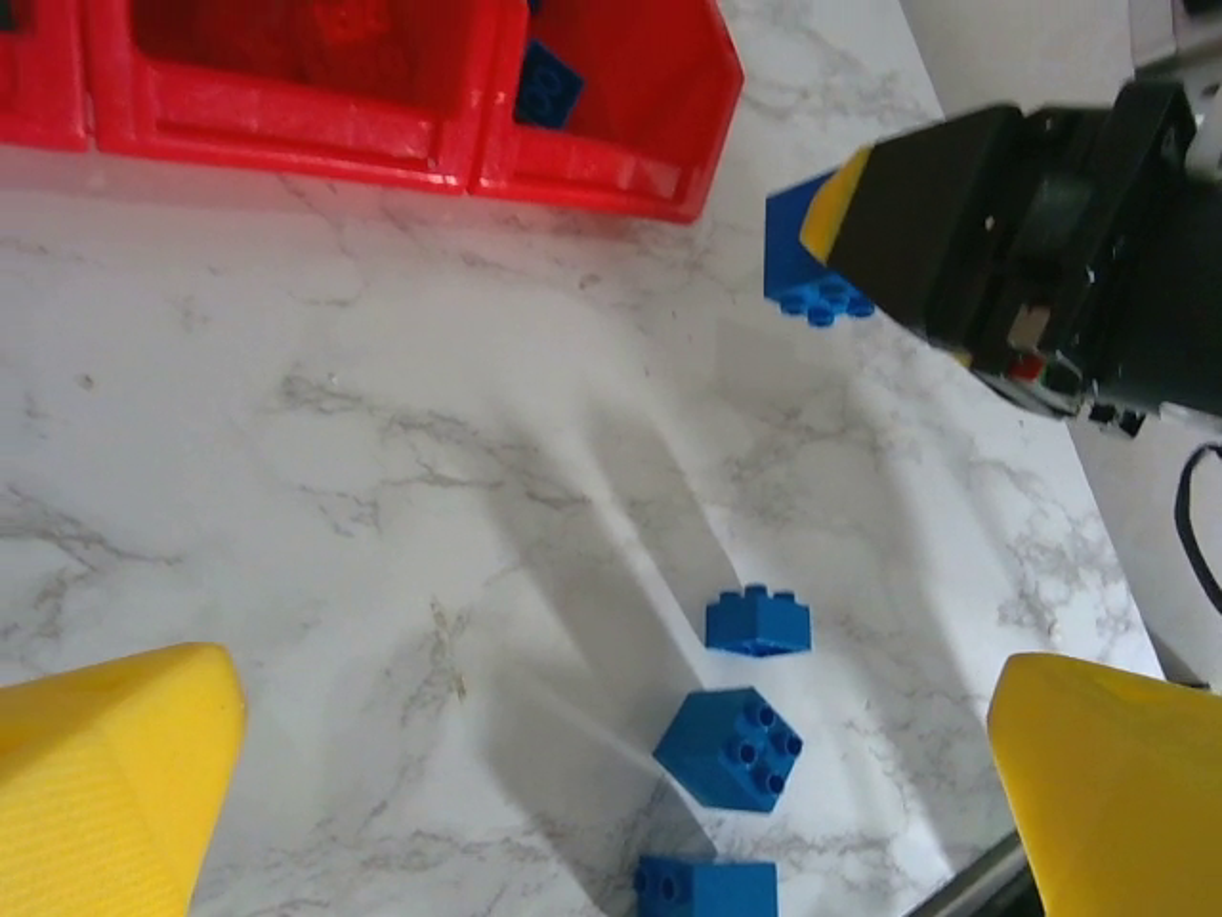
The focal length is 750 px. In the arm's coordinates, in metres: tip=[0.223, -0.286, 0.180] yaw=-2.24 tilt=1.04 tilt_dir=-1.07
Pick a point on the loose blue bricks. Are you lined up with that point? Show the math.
Loose blue bricks: at (726, 747)
Where the gripper would land if it went straight down: (304, 731)
Gap right in the image: about 0.132 m
Gap up in the image: about -0.001 m
Image right, in the arm's axes = (cos(yaw), sin(yaw)) = (cos(-2.24), sin(-2.24)) = (-0.620, -0.784)
Image up, in the arm's axes = (-sin(yaw), cos(yaw)) = (0.784, -0.620)
Move = gap right * image right + gap up * image up = 0.132 * (-0.620, -0.784) + (-0.001) * (0.784, -0.620) = (-0.083, -0.103) m
Goal = tip + move = (0.223, -0.286) + (-0.083, -0.103) = (0.140, -0.389) m
Distance to move = sqrt((-0.083)^2 + (-0.103)^2) = 0.132 m
Lined up (within 0.02 m)? 0.132 >= 0.02, so no
